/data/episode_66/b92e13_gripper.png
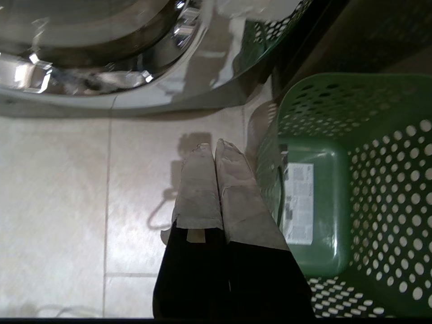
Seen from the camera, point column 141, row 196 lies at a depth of 713 mm.
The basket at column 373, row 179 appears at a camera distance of 641 mm.
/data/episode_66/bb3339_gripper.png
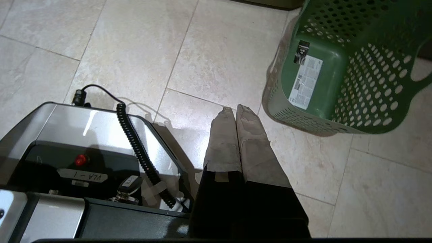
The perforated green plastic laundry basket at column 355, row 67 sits 709 mm from the camera.
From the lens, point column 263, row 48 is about 796 mm away.
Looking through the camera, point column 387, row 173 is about 731 mm away.
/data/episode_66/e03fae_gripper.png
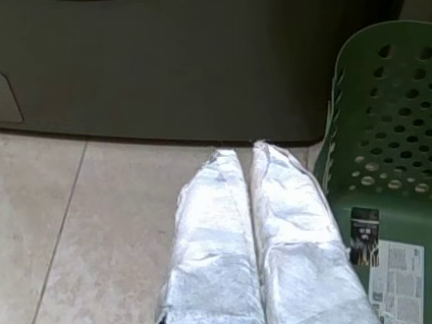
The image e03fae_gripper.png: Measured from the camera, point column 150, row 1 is 743 mm away.
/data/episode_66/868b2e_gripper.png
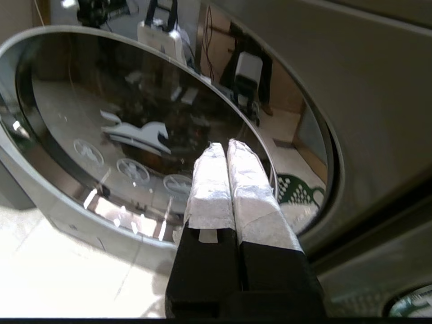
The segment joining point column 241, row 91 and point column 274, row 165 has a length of 103 mm.
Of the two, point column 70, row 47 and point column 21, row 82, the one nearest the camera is point column 70, row 47.
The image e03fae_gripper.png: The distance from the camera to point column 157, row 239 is 892 mm.
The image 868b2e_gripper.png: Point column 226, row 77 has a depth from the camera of 245 mm.
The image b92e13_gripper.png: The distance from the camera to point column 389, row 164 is 595 mm.
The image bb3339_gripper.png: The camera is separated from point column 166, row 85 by 786 mm.
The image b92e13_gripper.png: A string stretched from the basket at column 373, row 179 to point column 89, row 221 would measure 658 mm.
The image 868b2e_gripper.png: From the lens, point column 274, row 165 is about 321 mm away.
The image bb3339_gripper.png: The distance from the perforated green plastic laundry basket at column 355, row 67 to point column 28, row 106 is 1153 mm.
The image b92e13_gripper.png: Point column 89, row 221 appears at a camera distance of 695 mm.
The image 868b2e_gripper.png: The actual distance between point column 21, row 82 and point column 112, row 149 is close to 141 mm.
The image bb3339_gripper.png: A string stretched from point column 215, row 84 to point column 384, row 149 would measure 634 mm.
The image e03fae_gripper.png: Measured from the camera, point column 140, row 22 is 771 mm away.
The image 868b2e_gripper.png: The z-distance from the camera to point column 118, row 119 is 356 mm.
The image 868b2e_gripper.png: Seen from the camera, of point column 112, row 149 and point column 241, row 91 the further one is point column 112, row 149.
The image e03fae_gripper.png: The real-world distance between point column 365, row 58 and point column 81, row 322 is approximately 484 mm.
